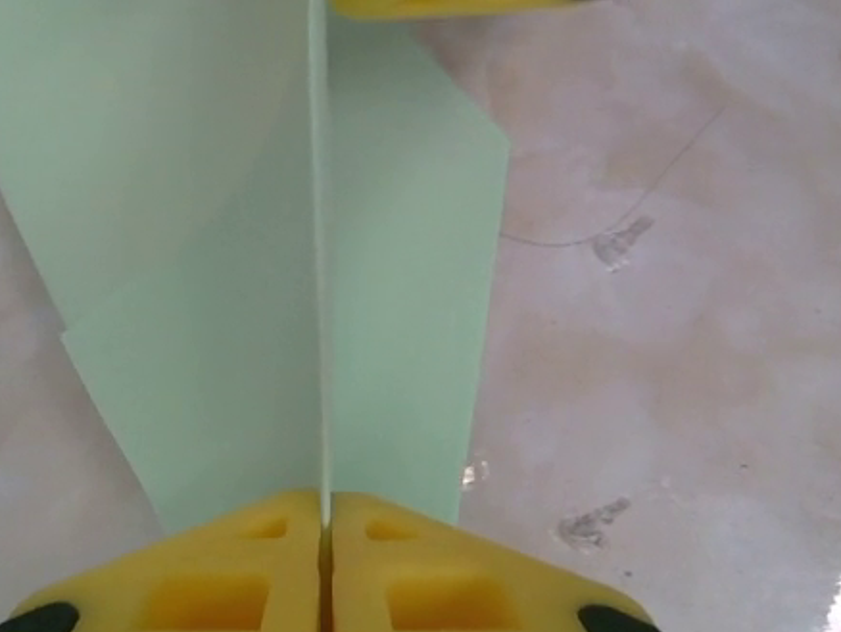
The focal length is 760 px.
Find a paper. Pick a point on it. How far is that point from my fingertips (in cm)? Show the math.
Where the fingertips would meet: pixel (330, 528), depth ≈ 9.4 cm
Paper: pixel (73, 77), depth ≈ 16.1 cm
Ahead = object depth - fingertip depth = 16.1 - 9.4 = 6.7 cm
Right of the fingertips ≈ -5.4 cm
Down from the fingertips ≈ -7.2 cm
Straight-line distance = √(ahead² + right² + down²) = √(6.7² + (-5.4)² + (-7.2)²) = 11.2 cm
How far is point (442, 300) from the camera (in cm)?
13.7
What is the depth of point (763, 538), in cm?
11.9
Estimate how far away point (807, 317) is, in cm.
13.7
